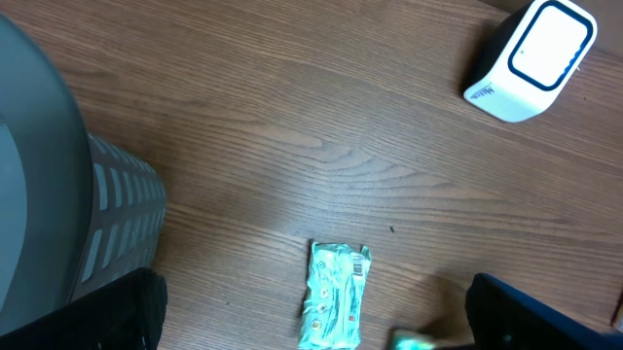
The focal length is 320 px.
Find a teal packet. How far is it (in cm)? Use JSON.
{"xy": [338, 263], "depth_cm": 37.1}
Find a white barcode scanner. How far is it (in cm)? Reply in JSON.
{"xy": [541, 42], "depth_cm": 35.7}
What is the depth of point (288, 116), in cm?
39.2
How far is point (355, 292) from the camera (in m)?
0.37
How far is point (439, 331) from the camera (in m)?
0.41
